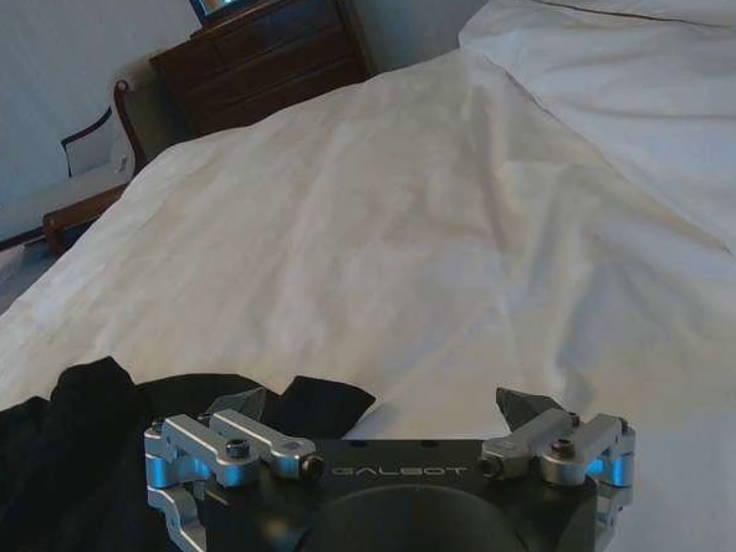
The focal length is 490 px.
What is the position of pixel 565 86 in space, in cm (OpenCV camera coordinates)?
(25.2, -24.3, 62.8)

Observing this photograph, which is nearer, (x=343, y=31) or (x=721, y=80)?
(x=721, y=80)

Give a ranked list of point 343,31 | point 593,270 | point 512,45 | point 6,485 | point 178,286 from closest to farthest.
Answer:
point 593,270
point 6,485
point 178,286
point 512,45
point 343,31

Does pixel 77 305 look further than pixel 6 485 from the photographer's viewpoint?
Yes

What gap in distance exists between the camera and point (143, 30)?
312.5 cm

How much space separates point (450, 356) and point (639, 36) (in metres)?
0.448

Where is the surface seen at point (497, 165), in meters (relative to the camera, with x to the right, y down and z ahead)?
(0.165, -0.140, 0.623)

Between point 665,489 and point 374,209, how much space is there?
0.450 m

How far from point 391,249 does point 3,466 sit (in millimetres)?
458

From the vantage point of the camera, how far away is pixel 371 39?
10.204 feet

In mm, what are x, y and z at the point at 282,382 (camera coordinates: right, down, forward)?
(-79, 99, 448)

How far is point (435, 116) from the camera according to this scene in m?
0.839

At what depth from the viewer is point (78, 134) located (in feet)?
11.364

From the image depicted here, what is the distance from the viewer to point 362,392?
38.5 cm

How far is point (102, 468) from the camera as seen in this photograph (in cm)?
42.2

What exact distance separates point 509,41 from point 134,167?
254.6cm

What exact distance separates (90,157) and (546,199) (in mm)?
3776

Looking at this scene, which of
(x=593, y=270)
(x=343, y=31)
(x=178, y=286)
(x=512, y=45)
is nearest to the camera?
(x=593, y=270)

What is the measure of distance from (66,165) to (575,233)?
4170mm

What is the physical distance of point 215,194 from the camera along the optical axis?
959mm

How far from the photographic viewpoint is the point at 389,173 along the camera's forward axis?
0.704 meters

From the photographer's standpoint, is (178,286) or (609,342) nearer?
(609,342)

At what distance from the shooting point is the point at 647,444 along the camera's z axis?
0.278 metres
